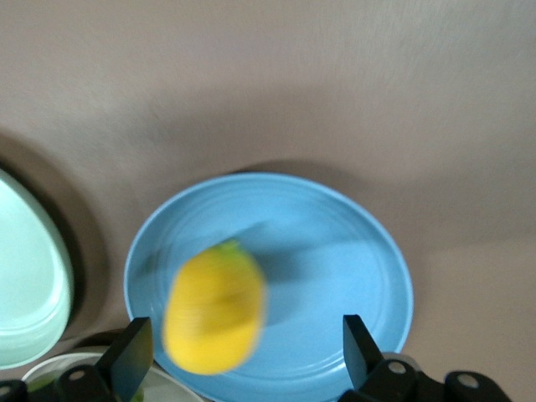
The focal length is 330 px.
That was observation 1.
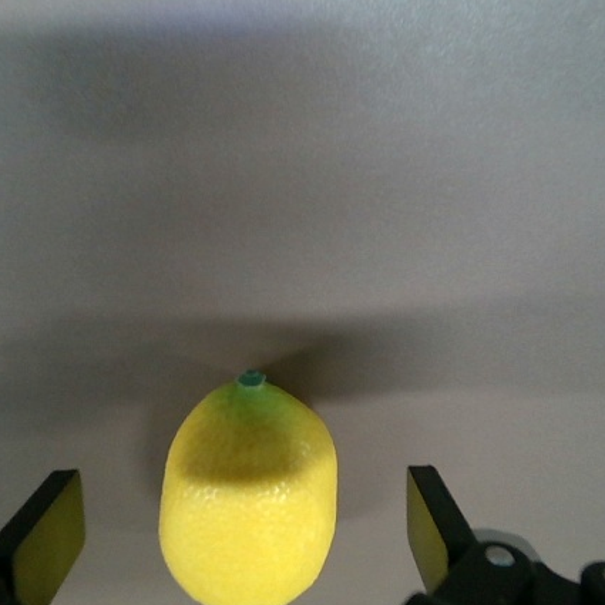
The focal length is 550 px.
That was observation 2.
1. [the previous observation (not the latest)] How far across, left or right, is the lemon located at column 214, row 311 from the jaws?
0.020 meters left
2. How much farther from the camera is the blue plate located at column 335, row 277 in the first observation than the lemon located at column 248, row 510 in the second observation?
0.063 meters
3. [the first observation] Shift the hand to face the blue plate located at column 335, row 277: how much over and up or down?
0.056 meters right; 0.001 meters up
